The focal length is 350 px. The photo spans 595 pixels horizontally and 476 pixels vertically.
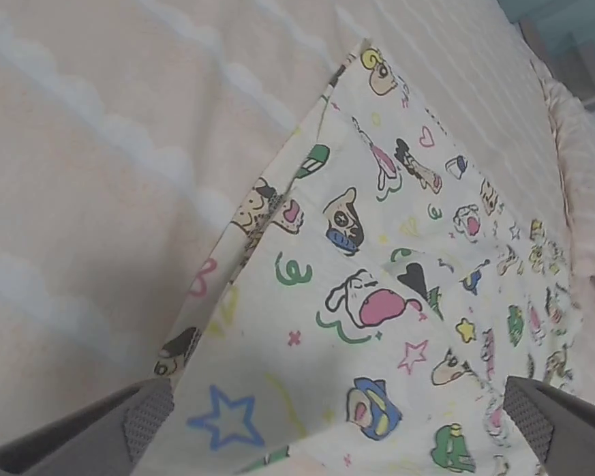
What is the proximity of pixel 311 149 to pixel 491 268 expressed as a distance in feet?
0.85

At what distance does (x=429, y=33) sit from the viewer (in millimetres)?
401

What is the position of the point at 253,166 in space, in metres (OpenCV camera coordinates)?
(-0.025, -0.039, 0.191)

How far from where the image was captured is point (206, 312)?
0.16m

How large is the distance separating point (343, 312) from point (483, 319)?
0.21 m

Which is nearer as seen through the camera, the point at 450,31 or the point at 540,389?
the point at 540,389

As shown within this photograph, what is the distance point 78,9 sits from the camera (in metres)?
0.14

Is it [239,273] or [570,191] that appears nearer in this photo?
[239,273]

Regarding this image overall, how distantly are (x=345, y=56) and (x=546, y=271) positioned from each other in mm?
450

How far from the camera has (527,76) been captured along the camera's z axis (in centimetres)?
80.6

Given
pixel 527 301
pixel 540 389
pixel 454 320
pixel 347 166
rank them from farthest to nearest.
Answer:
pixel 527 301, pixel 454 320, pixel 347 166, pixel 540 389

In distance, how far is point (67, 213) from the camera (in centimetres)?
13.1

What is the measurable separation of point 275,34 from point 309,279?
17.1 centimetres

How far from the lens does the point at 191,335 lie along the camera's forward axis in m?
0.15

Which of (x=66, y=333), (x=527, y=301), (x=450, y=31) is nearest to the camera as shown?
(x=66, y=333)

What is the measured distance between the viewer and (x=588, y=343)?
62.3cm

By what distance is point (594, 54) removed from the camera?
112.0cm

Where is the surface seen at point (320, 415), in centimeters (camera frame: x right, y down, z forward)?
(0.9, 7.9, 14.9)

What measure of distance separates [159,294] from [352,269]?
0.09m

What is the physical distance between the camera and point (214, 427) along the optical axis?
11.8cm

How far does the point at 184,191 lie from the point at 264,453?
0.12 meters

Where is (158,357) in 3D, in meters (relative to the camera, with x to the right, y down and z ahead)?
(-0.058, 0.050, 0.141)

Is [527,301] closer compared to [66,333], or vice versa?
[66,333]
